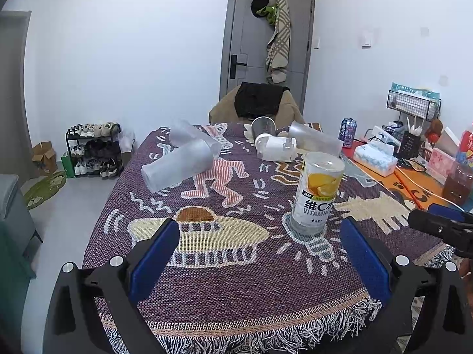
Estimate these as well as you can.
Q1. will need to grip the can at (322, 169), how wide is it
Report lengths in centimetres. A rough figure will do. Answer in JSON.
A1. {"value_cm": 6}

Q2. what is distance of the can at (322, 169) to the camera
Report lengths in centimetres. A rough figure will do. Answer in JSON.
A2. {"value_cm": 26}

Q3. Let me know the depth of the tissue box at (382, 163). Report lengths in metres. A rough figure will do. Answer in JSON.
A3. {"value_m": 0.55}

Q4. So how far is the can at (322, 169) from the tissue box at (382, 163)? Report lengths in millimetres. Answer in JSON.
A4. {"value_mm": 423}

